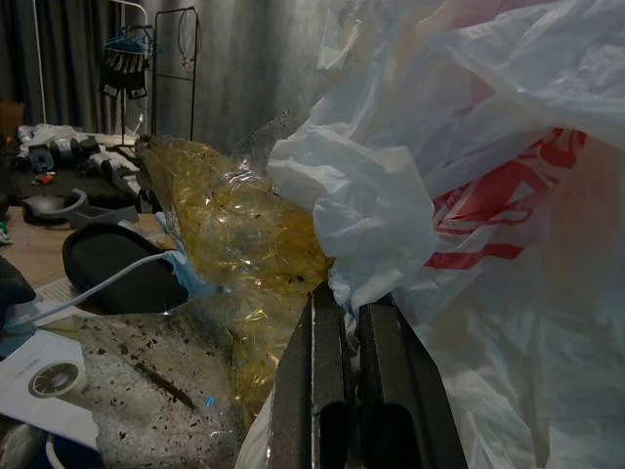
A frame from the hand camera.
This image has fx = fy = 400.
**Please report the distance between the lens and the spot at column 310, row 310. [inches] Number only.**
3.3

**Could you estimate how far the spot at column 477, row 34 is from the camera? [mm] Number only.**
87

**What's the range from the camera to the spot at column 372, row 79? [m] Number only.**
0.100

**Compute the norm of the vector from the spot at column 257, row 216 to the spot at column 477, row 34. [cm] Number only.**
7.4

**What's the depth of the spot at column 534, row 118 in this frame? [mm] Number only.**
86

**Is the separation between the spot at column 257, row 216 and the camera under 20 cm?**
yes

